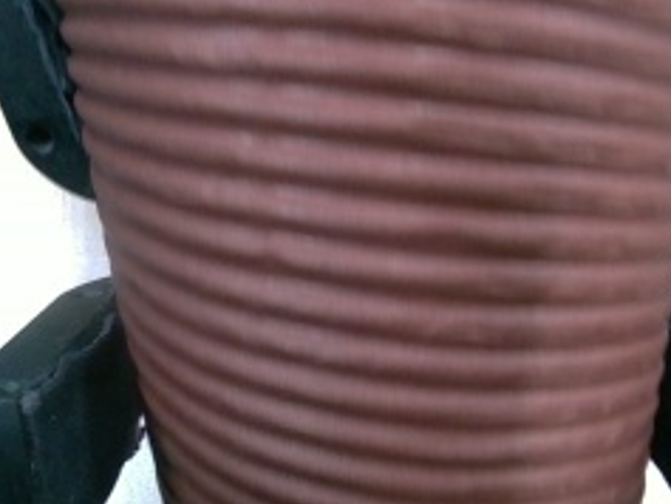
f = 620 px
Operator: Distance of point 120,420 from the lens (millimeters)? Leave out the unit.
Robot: 78
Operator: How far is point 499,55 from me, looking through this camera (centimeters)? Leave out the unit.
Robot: 4.4
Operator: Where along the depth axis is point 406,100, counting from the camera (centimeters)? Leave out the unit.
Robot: 4.4
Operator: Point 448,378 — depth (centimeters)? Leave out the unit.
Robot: 5.1
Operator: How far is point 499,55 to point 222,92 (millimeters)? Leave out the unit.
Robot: 20
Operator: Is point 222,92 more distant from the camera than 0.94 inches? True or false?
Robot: True.
